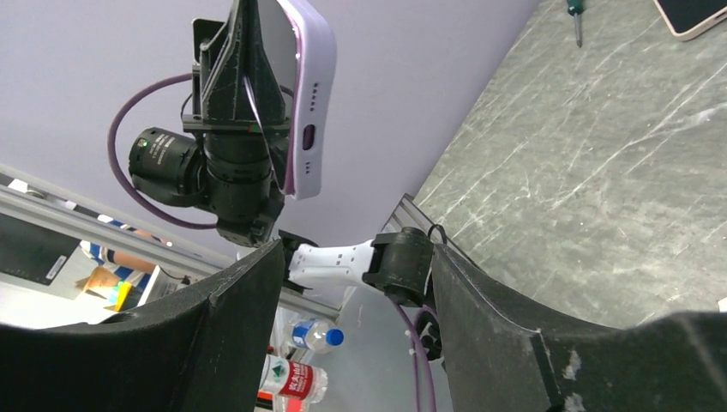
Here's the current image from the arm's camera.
### Quick sanity check: the spot at pixel column 222, row 91 more than 10 cm out from the camera?
[A] No
[B] Yes
B

### Could you estimate how far the spot at pixel column 522, row 235 is from the camera?
[A] 85.6 cm
[B] 47.9 cm
[C] 14.9 cm
[D] 26.7 cm
B

### Distance of the spot at pixel column 477, row 84 from the lens?
[A] 128.7 cm
[B] 72.5 cm
B

### How much distance separates the camera from the spot at pixel column 158, row 306?
[A] 17.6 cm
[B] 4.0 cm
[C] 8.3 cm
C

### Depth estimate for the spot at pixel column 470, row 68, please.
[A] 751.3 cm
[B] 155.9 cm
[C] 71.0 cm
[D] 342.2 cm
C

### Find the depth of the spot at pixel column 218, row 202.
[A] 10.5 cm
[B] 19.3 cm
[C] 5.7 cm
[D] 35.3 cm
D

### Checking: how far is the spot at pixel column 158, row 306 from the spot at pixel column 522, row 235?
[A] 46.5 cm
[B] 23.1 cm
A

### dist the spot at pixel column 470, row 68 to the spot at pixel column 564, row 368?
[A] 73.8 cm
[B] 43.0 cm
A

